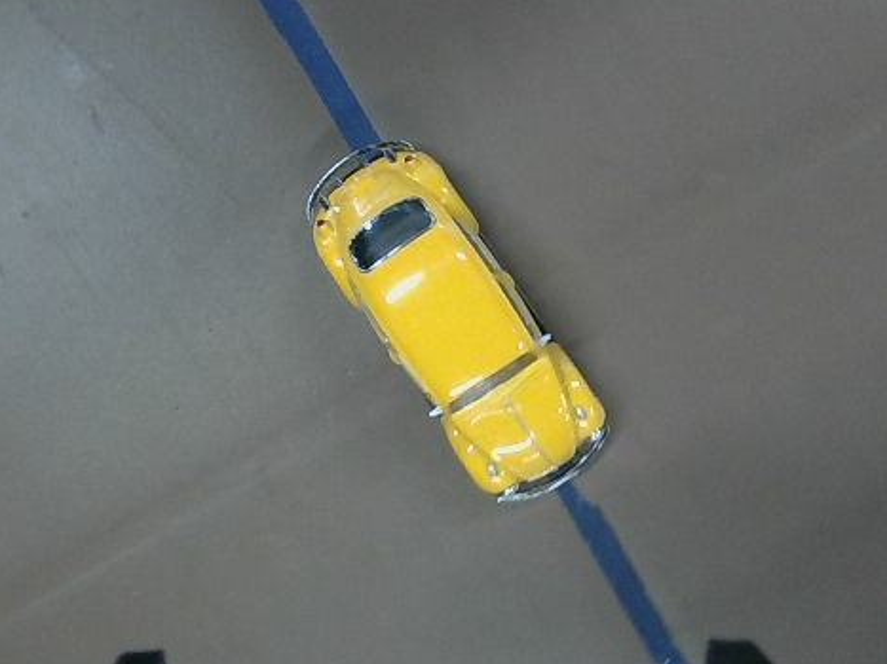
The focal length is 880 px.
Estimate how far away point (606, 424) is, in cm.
29.8
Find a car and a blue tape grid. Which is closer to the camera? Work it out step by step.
Car: at (401, 245), depth ≈ 26.2 cm
Blue tape grid: at (316, 50), depth ≈ 29.0 cm
Compare the depths: 26.2 < 29.0
Closer: car
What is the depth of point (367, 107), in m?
0.29
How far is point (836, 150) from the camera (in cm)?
28.2
